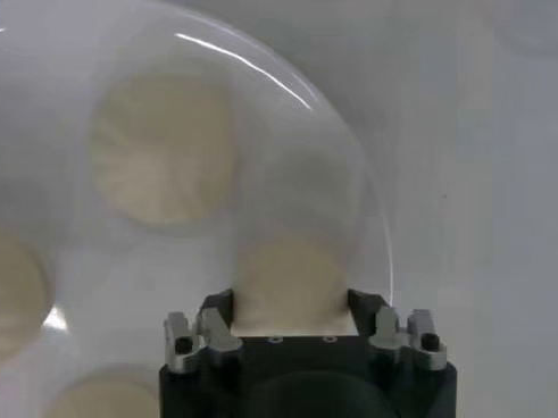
Prompt: Tell me how much more distant pixel (529, 379) is than pixel (309, 192). Use cm.
Response: 5.1

Prompt: Pixel (205, 358) and pixel (389, 290): which one is nearer to the camera?
Response: pixel (205, 358)

Prompt: What distance is pixel (27, 57) from the camera at in cm?
Response: 21.8

Prompt: Give the depth of pixel (56, 47) relative to the camera. Use cm.
Response: 22.1

